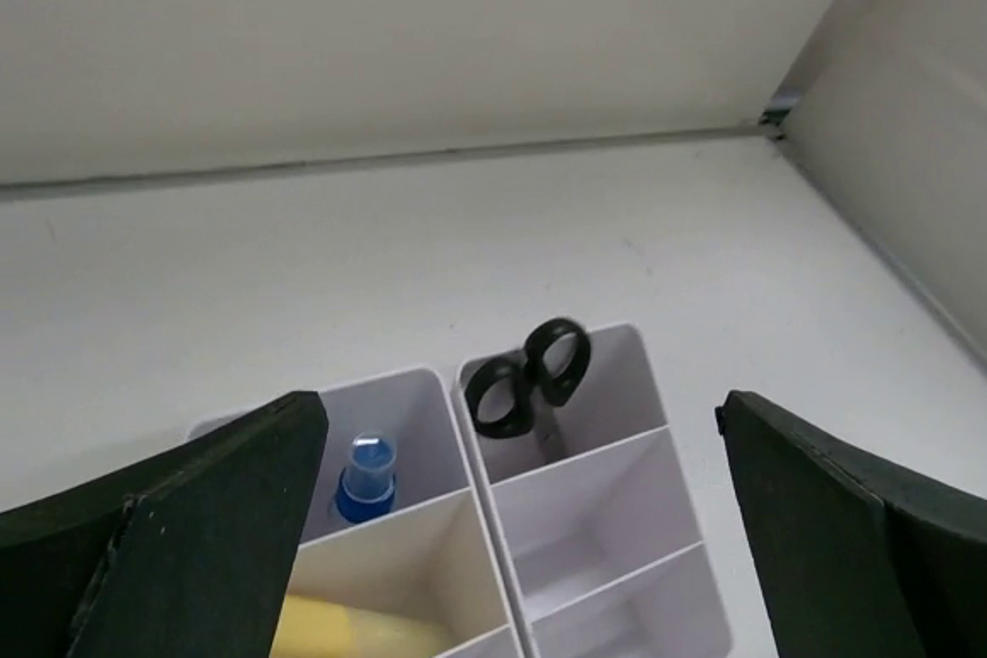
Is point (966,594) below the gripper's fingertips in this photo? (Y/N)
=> Y
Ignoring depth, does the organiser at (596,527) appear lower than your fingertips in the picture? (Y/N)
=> Y
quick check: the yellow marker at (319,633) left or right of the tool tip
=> left
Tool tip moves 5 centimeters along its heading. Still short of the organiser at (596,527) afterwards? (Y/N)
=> Y
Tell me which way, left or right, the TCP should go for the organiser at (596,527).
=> right
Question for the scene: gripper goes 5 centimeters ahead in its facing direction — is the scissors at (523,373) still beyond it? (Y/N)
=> Y
